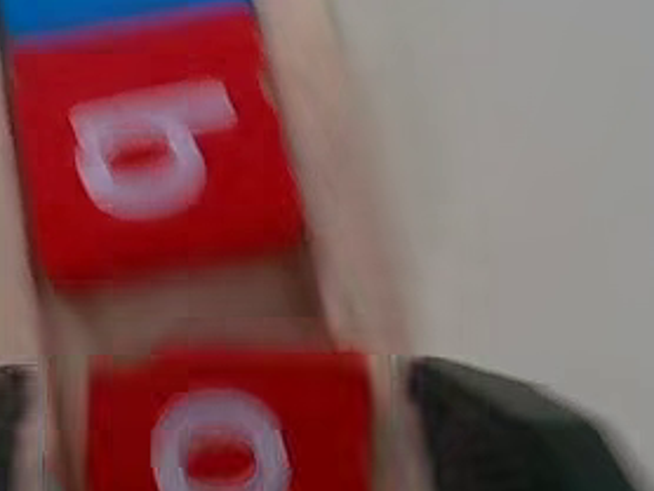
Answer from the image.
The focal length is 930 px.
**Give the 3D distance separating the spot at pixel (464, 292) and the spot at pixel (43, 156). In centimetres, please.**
Approximately 5 cm

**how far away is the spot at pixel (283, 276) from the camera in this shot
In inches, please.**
Approximately 4 in

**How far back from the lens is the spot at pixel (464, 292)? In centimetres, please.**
Approximately 12 cm

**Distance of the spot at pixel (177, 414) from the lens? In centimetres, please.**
Approximately 10 cm

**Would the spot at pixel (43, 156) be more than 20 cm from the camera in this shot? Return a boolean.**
False

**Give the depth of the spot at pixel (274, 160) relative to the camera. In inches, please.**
Approximately 4 in

